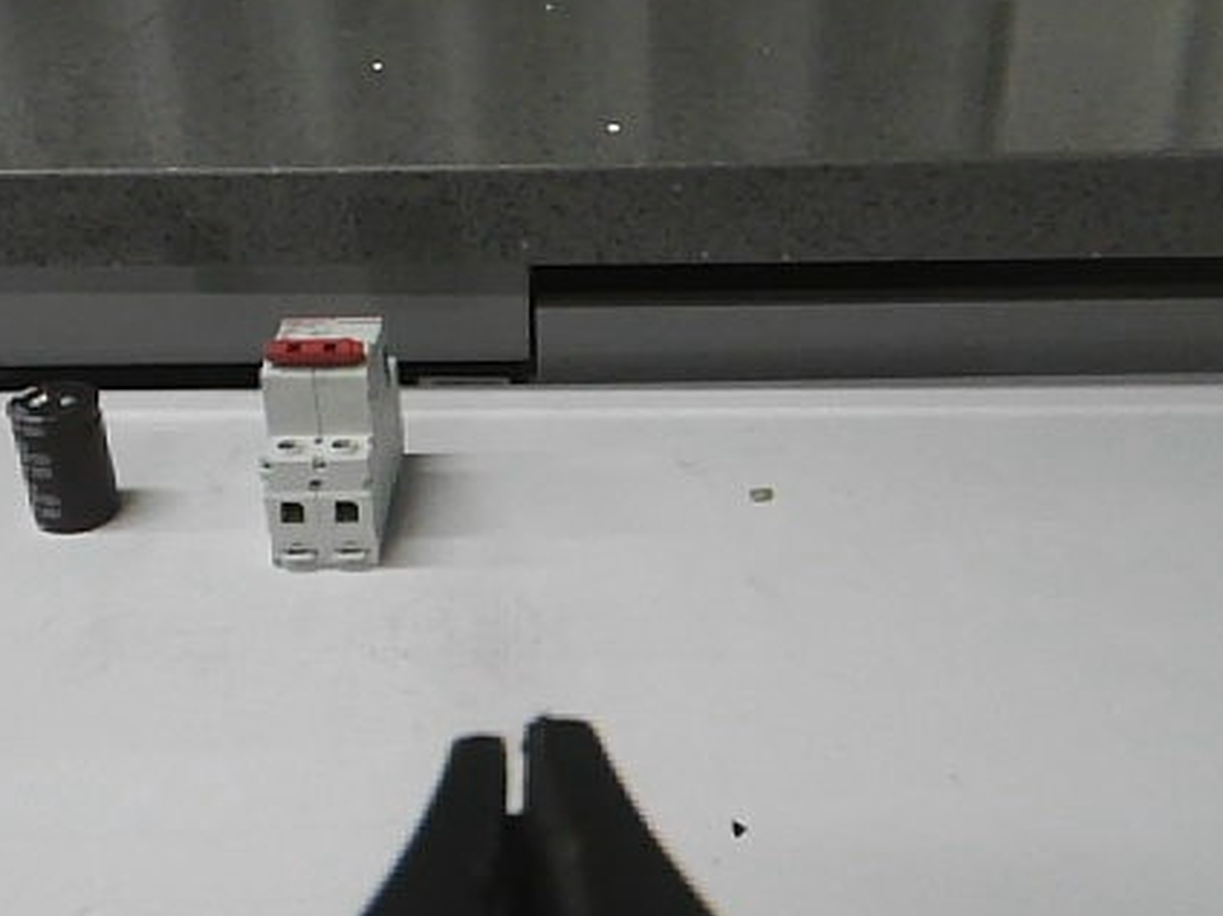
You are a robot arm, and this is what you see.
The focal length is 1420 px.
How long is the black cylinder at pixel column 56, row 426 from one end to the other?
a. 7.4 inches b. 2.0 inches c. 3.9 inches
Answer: b
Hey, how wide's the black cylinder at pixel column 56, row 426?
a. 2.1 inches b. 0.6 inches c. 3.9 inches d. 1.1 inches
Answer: d
